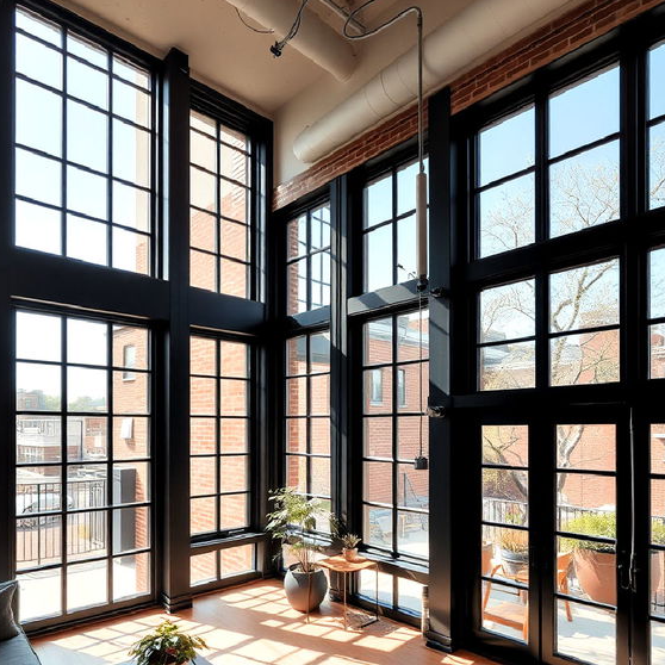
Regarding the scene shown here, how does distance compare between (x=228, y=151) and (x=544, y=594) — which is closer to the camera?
(x=544, y=594)

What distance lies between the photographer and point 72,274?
430 cm

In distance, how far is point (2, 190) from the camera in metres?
4.00

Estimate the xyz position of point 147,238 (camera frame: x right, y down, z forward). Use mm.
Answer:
(-1745, -874, 5044)

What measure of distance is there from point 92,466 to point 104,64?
11.7 feet

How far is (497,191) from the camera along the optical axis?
13.9ft

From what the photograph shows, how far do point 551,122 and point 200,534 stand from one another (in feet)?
15.2

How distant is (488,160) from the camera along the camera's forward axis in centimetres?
434

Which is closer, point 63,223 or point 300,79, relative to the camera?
point 63,223

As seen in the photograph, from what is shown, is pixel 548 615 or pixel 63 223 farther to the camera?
pixel 63 223

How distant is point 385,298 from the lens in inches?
188

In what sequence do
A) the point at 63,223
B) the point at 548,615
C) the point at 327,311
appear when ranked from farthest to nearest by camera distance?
the point at 327,311 > the point at 63,223 > the point at 548,615

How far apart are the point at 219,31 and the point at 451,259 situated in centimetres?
297

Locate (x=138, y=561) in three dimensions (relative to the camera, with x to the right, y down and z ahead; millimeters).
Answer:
(-1746, 2070, 4688)

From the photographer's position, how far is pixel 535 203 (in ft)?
13.1

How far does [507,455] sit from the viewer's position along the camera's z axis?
3951mm

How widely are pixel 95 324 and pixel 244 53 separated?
9.58ft

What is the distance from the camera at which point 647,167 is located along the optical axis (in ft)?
11.4

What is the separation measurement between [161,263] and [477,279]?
2.82 meters

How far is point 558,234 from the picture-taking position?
385cm

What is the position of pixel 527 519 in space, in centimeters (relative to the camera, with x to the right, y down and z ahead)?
(135, 130, 379)

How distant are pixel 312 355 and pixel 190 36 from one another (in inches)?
125

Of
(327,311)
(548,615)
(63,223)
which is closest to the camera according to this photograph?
(548,615)
